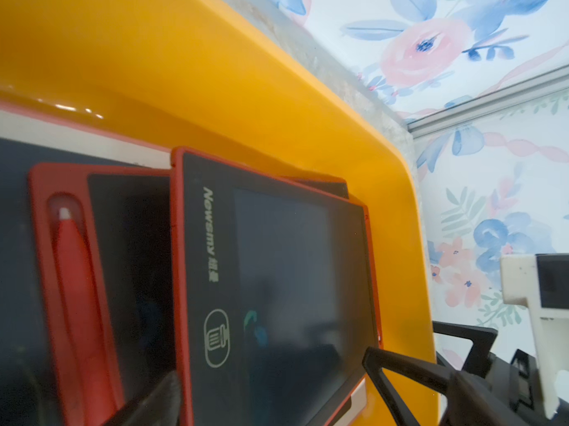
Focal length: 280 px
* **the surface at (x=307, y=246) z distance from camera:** 7 inches.
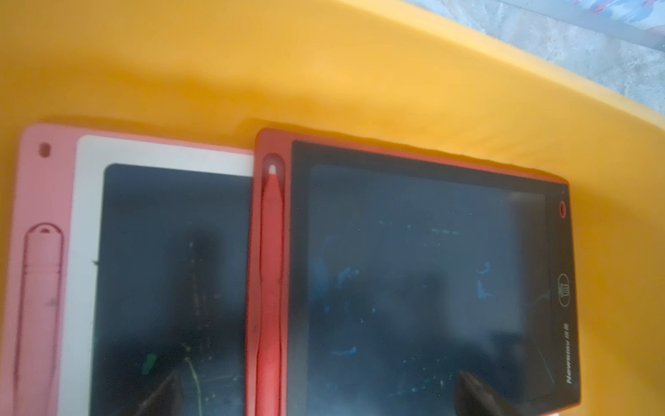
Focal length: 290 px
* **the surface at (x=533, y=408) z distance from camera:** 7 inches.
